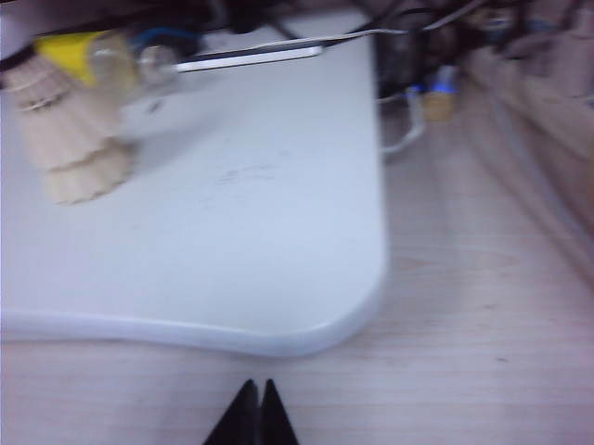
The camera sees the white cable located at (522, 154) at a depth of 33.5 centimetres.
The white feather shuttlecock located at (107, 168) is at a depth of 28.5 centimetres.
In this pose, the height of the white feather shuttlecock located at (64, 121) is 8.4 centimetres.
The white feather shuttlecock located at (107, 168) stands 2.3 centimetres high.
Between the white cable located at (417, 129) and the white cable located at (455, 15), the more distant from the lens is the white cable located at (455, 15).
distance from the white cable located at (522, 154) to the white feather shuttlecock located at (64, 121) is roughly 32.8 centimetres
